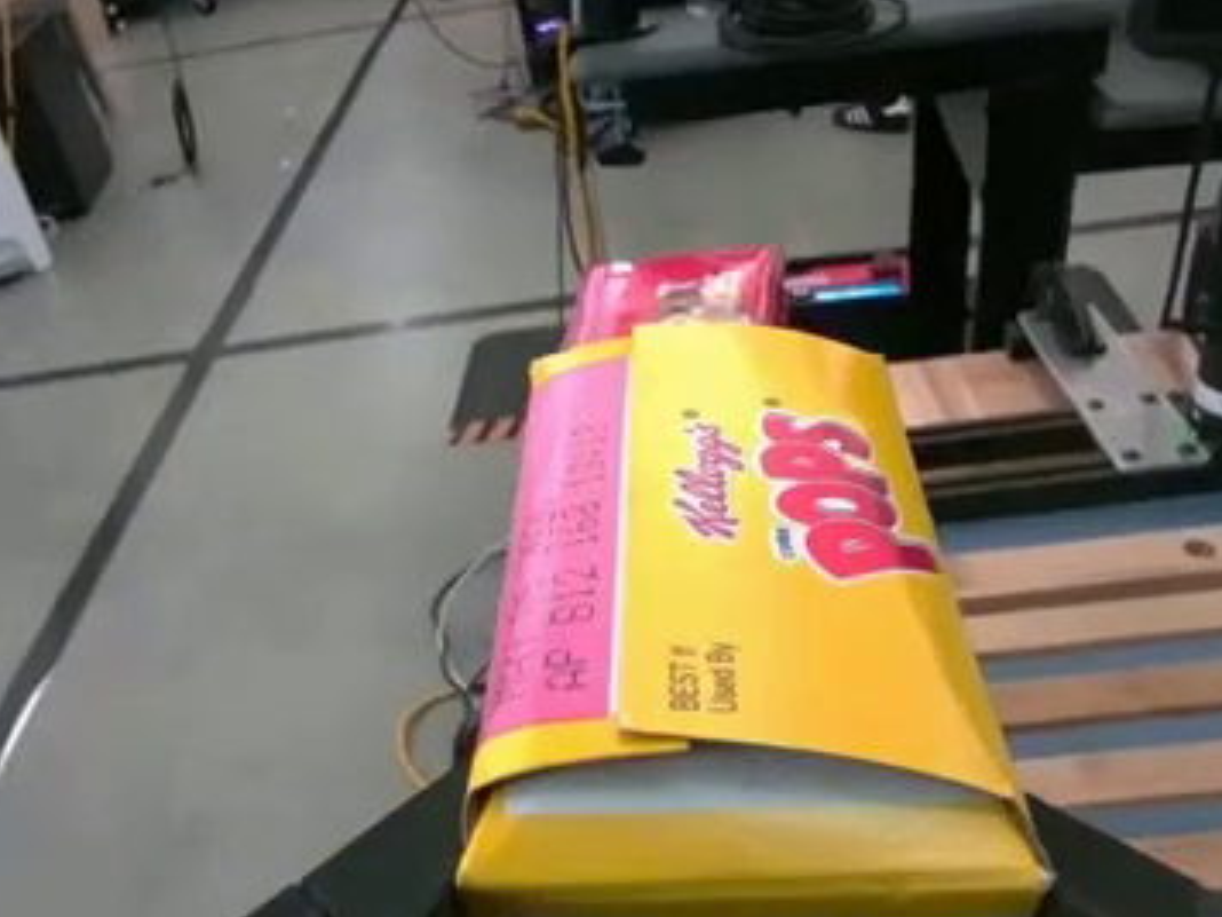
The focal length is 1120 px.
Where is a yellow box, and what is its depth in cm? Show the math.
Position in the image: (753, 874)
Edges: (475, 765), (1007, 765)
Size in pixels = 1007 - 475 = 532 px
Actual size ≈ 3.7 cm
Distance = focal length × actual size / size in pixels = 1120 × 3.7 / 532 = 7.8 cm
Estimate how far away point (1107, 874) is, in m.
0.076
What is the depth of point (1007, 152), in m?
0.923
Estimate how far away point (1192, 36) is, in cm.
24.6
